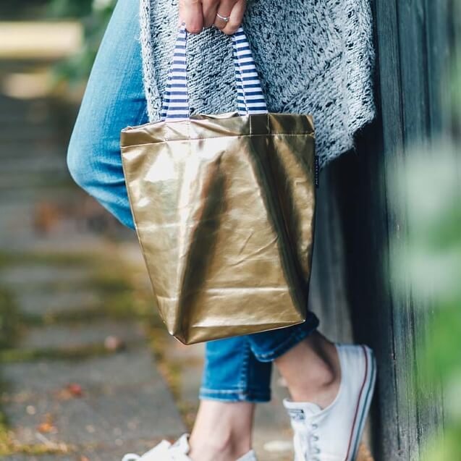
### is the white sneaker at (174, 452) nearer to camera compared to the metallic gold tote bag
Return a boolean.
false

### Estimate, in the real 3D scene, the distance from the cuffed jean hem at (234, 395) to the bag handle at (242, 80).
around 50 centimetres

### Tell me how far into the scene the bag handle at (242, 80) sits, measured from the camera.
around 156 centimetres

